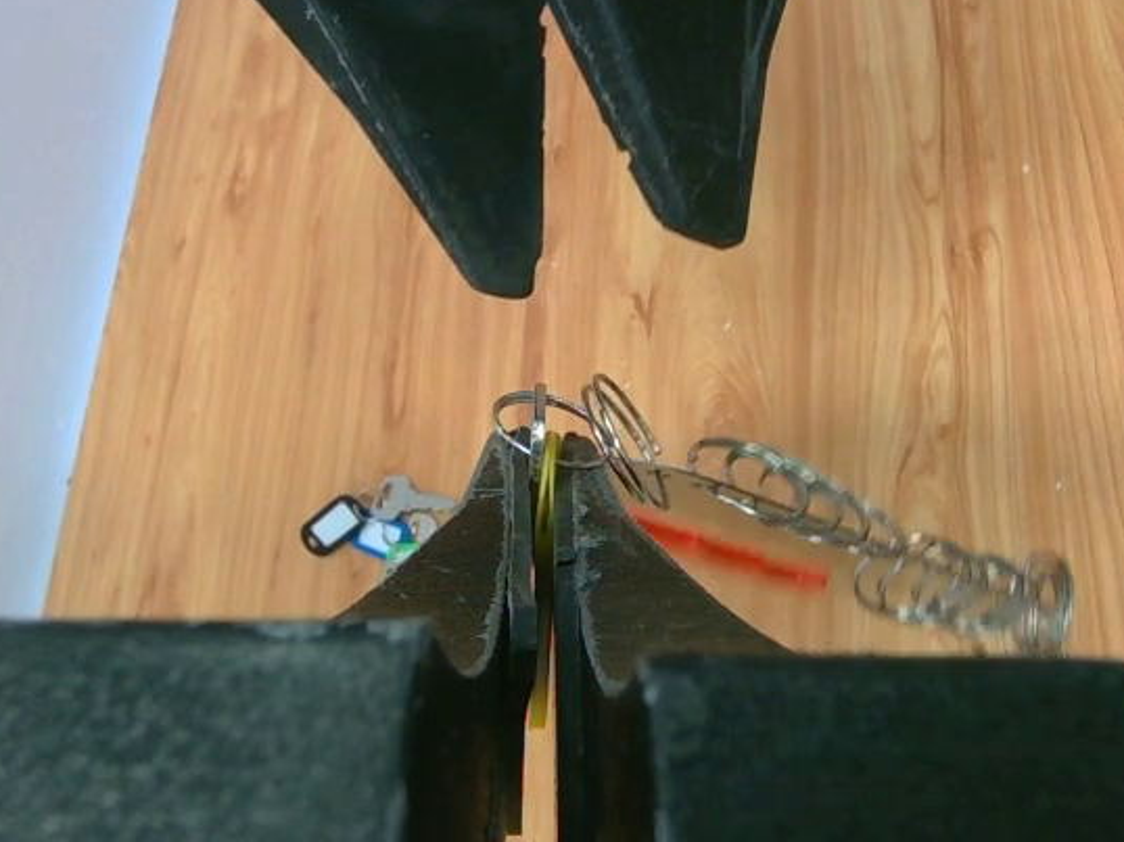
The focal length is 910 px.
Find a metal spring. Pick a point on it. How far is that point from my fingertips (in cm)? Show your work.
Where the fingertips would meet: at (545, 455), depth ≈ 14.9 cm
Metal spring: at (951, 590), depth ≈ 31.1 cm
Ahead = object depth - fingertip depth = 31.1 - 14.9 = 16.2 cm
Right of the fingertips ≈ 13.9 cm
Down from the fingertips ≈ 6.6 cm
Distance = √(ahead² + right² + down²) = √(16.2² + 13.9² + 6.6²) = 22.3 cm
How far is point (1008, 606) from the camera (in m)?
0.30
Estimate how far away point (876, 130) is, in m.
0.38
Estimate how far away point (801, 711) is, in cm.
3.3
